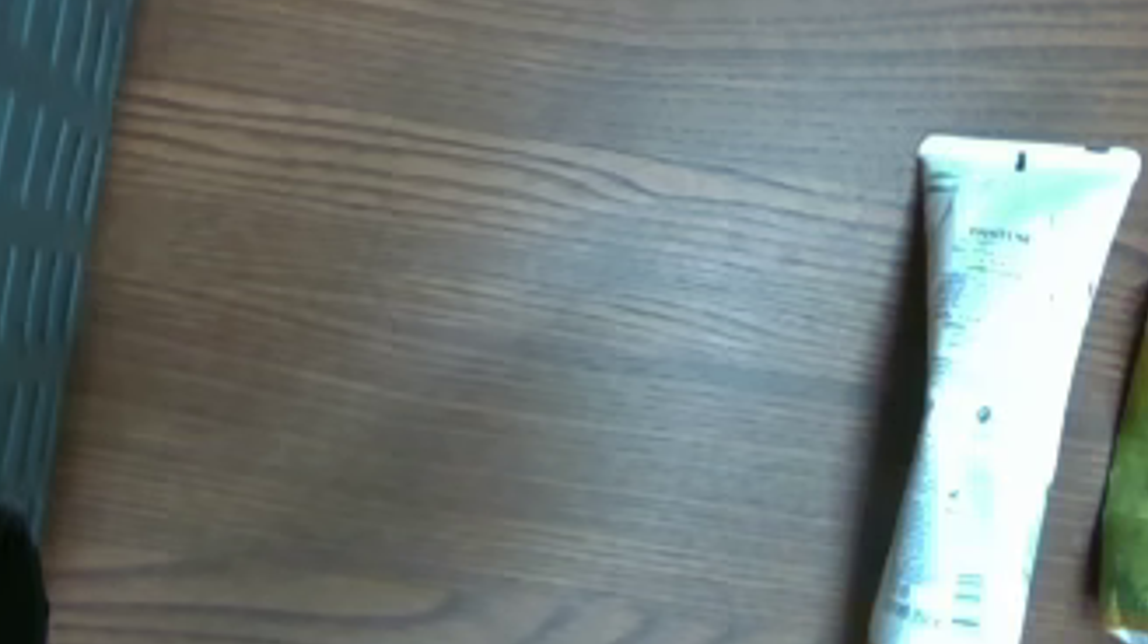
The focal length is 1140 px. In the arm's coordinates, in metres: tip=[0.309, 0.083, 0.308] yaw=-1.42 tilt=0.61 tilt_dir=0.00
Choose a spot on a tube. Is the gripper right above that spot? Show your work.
Tube: at (1023, 197)
Going straight down, the gripper lands at: (521, 391)
Offset right in the picture ~ 0.171 m
Offset up in the picture ~ 0.070 m
Picture right, in the arm's axes = (cos(yaw), sin(yaw)) = (cos(-1.42), sin(-1.42)) = (0.150, -0.989)
Picture up, in the arm's axes = (-sin(yaw), cos(yaw)) = (0.989, 0.150)
Move = offset right * picture right + offset up * picture up = 0.171 * (0.150, -0.989) + 0.070 * (0.989, 0.150) = (0.095, -0.159) m
Goal = tip + move = (0.309, 0.083) + (0.095, -0.159) = (0.404, -0.076) m
Length of the move = sqrt(0.095**2 + (-0.159)**2) = 0.185 m
Lined up (within 0.02 m)? 0.185 >= 0.02, so no
